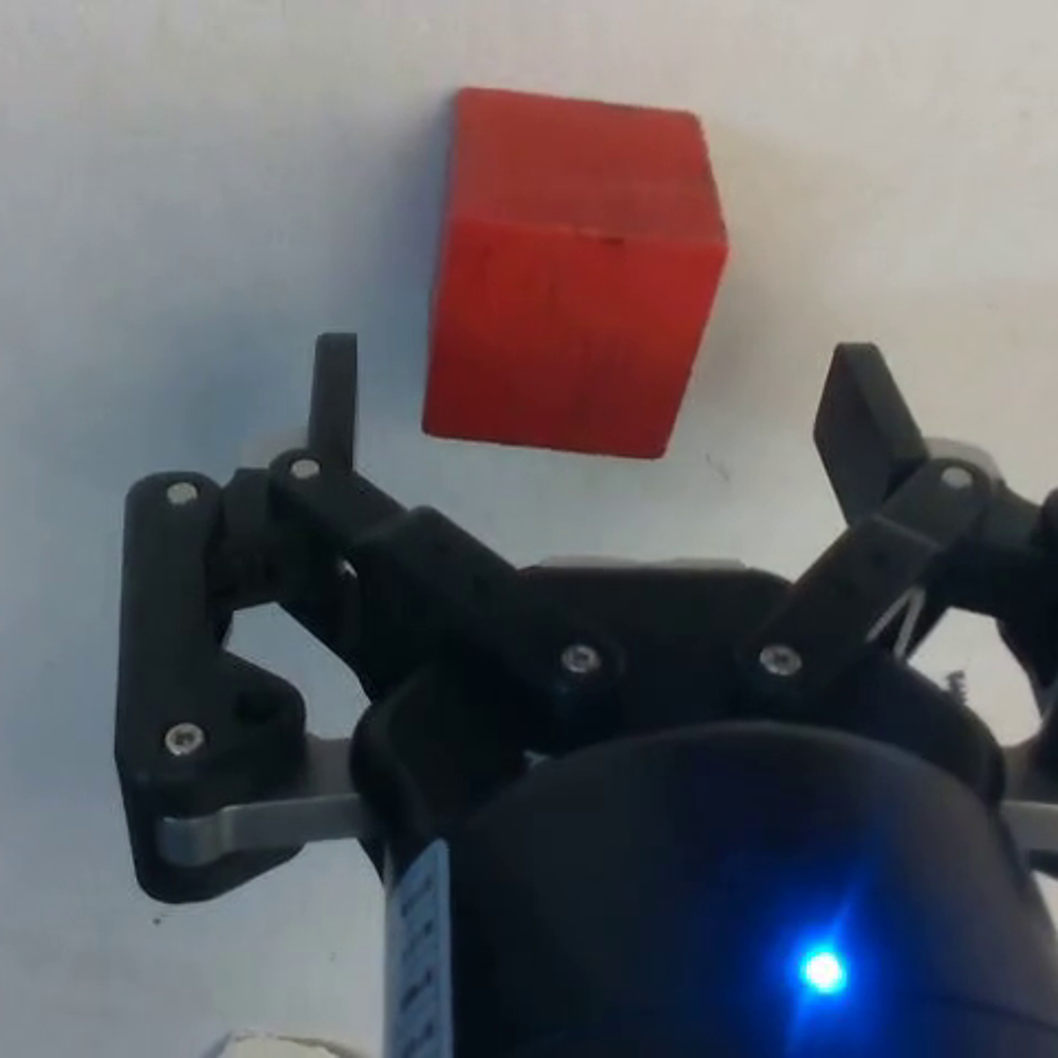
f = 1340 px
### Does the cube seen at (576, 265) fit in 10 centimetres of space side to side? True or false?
True.

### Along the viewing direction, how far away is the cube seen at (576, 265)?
23.5 centimetres.

